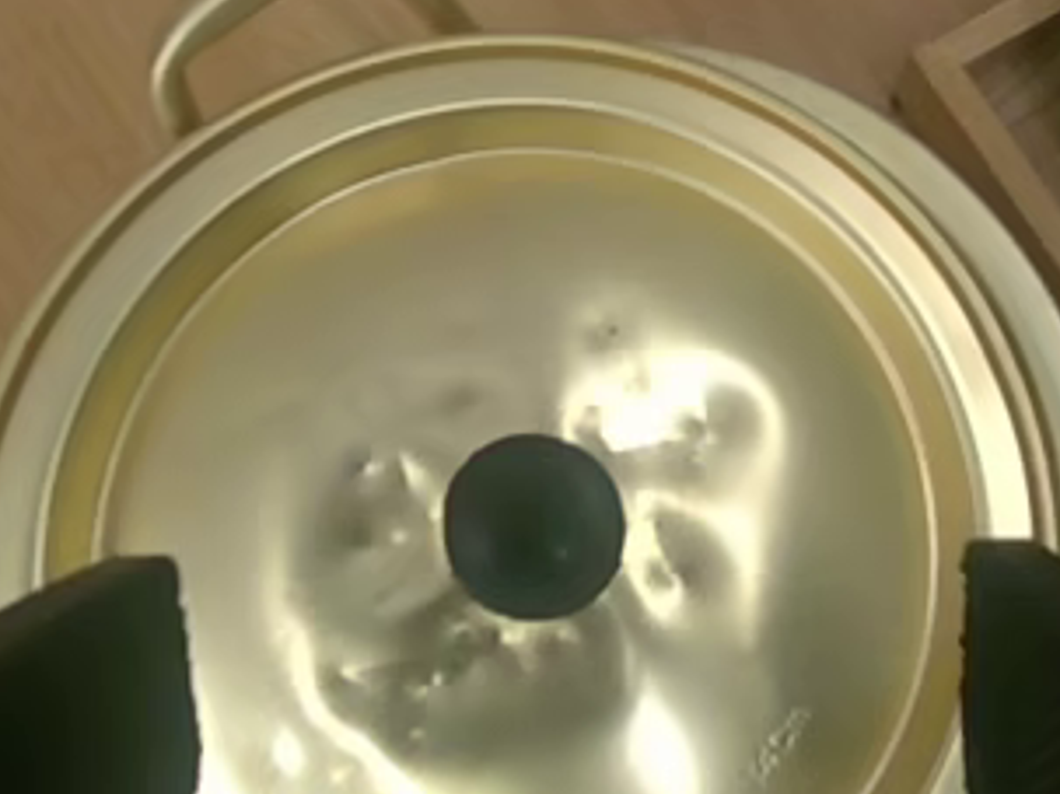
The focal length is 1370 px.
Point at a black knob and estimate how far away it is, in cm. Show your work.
Location: (533, 505)
Edge pixels: (535, 435), (535, 617)
Size in the image = 617 - 435 = 182 px
True size: about 2.5 cm
Distance = focal length * true size / size in the image = 1370 * 2.5 / 182 = 18.8 cm
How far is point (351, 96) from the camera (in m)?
0.23
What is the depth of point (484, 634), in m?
0.21
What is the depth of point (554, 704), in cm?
20.8
